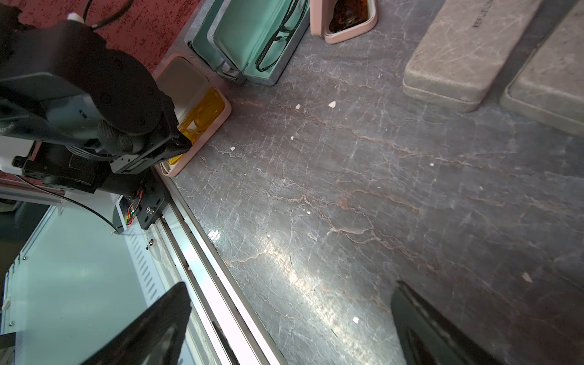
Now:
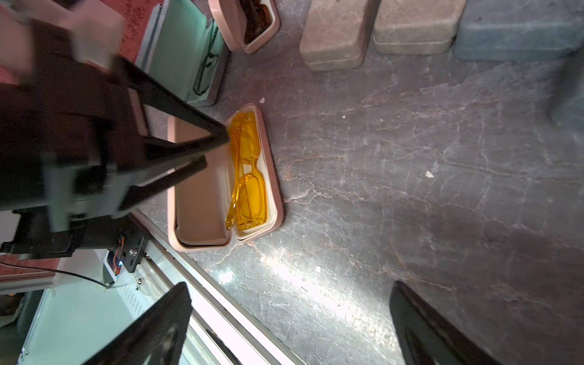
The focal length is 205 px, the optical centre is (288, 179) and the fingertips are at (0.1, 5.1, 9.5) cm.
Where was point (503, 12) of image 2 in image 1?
out of view
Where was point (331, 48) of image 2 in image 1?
[449, 83]
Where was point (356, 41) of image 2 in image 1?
[487, 87]
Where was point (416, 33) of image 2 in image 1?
[576, 109]
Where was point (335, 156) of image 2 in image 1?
[409, 206]
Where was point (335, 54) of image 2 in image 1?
[451, 91]
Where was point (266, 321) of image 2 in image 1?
[282, 345]
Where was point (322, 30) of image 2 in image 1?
[444, 57]
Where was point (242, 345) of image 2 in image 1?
[246, 353]
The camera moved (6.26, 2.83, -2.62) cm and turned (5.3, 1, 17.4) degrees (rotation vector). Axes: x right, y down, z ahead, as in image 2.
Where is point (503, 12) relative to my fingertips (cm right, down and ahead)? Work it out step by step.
Match in image 1: out of view, so can't triangulate
Estimated depth ≈ 13.8 cm
Right of the camera ≈ 14.6 cm
Down from the camera ≈ -10.5 cm
Offset = (right, down, depth) - fingertips = (14.6, -10.5, 13.8) - (0.1, 5.1, 9.5) = (14.5, -15.6, 4.3) cm
Between the fingers? no
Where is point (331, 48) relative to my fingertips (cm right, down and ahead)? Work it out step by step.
Match in image 1: (449, 83)
Lens distortion: small
Without the rotation = (449, 83) rotated by (-5.3, -1, -17.4) degrees = (405, 66)
Shift in x = 405 - 331 = 74 px
Pixels from centre = 405 - 288 = 117 px
Depth = (focal length * move right - pixels from centre * move ahead) / shift = (205 * 6.26 - 117 * (-2.62)) / 74 = (1283.3 - (-306.54)) / 74 = 1589.84 / 74 = 21.5 cm
Right of the camera ≈ 4.5 cm
Down from the camera ≈ -12.8 cm
Offset = (right, down, depth) - fingertips = (4.5, -12.8, 21.5) - (0.1, 5.1, 9.5) = (4.4, -17.9, 12.0) cm
Between the fingers? no
